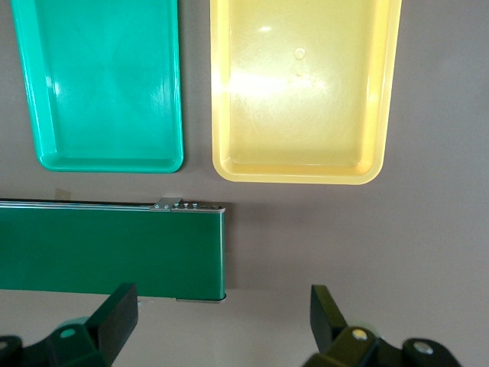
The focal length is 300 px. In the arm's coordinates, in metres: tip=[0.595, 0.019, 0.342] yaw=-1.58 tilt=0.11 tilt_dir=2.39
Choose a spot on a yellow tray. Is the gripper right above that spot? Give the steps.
Yellow tray: pixel (302, 69)
Going straight down, the gripper lands at: (253, 182)
Gap right in the image ≈ 0.077 m
Gap up in the image ≈ 0.175 m
Image right, in the arm's axes = (cos(yaw), sin(yaw)) = (cos(-1.58), sin(-1.58)) = (-0.009, -1.000)
Image up, in the arm's axes = (-sin(yaw), cos(yaw)) = (1.000, -0.009)
Move = gap right × image right + gap up × image up = 0.077 × (-0.009, -1.000) + 0.175 × (1.000, -0.009) = (0.174, -0.079) m
New position = tip + move = (0.595, 0.019) + (0.174, -0.079) = (0.769, -0.060) m
Length of the move = √(0.174² + (-0.079)²) = 0.191 m
Lined up (within 0.02 m)? 0.191 ≥ 0.02, so no
